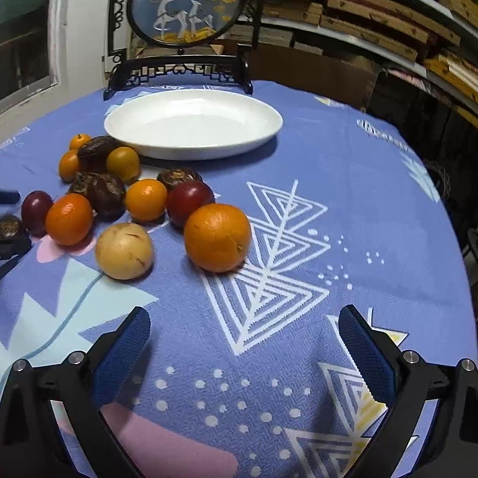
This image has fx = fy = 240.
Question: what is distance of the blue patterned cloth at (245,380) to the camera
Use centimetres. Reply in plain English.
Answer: In camera coordinates, the blue patterned cloth at (245,380) has a depth of 11.6 cm.

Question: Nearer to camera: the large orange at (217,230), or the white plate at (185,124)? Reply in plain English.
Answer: Of the large orange at (217,230) and the white plate at (185,124), the one in front from the camera's view is the large orange.

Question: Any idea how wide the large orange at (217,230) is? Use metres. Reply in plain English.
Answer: A grasp on the large orange at (217,230) requires a jaw opening of about 0.043 m.

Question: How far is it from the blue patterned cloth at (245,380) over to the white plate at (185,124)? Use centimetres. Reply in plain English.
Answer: The vector from the blue patterned cloth at (245,380) to the white plate at (185,124) has a length of 33.7 cm.

